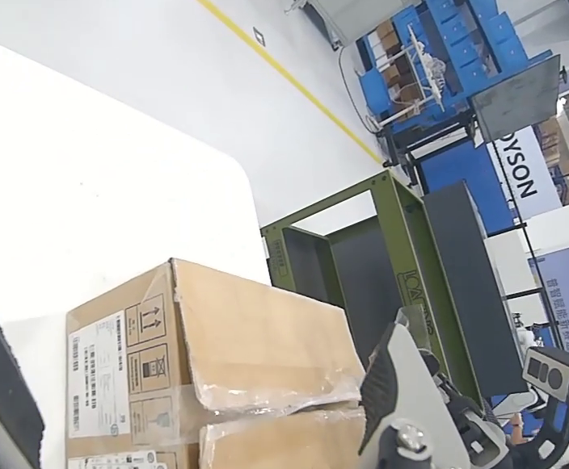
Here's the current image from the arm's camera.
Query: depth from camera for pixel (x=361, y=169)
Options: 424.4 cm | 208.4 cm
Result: 424.4 cm
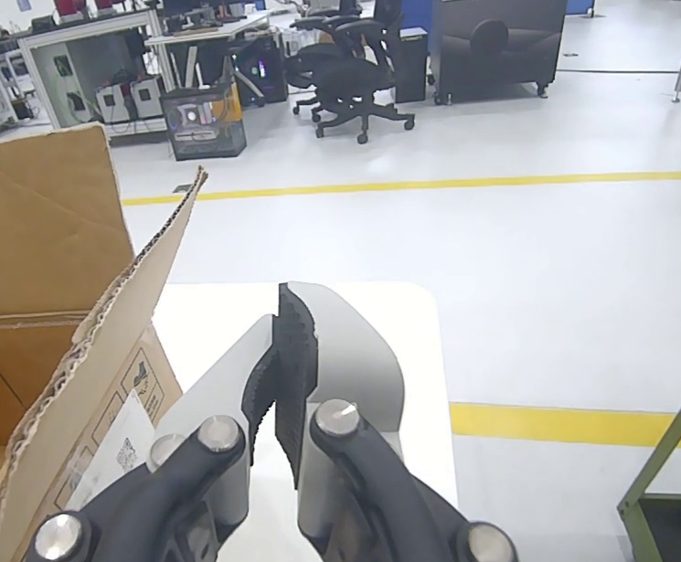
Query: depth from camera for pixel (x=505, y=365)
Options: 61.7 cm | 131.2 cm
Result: 131.2 cm
